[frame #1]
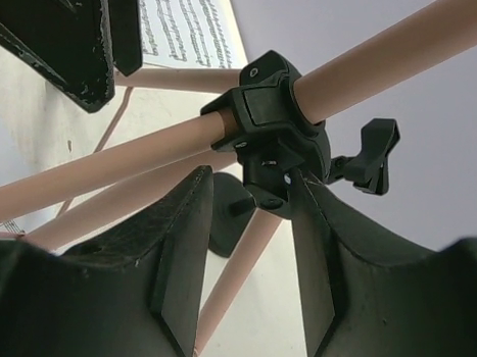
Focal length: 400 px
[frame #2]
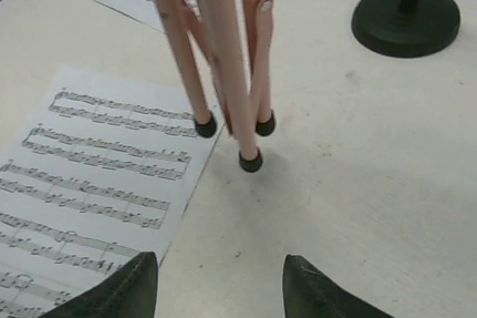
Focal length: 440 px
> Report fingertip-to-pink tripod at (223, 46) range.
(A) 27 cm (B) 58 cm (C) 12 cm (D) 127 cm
C
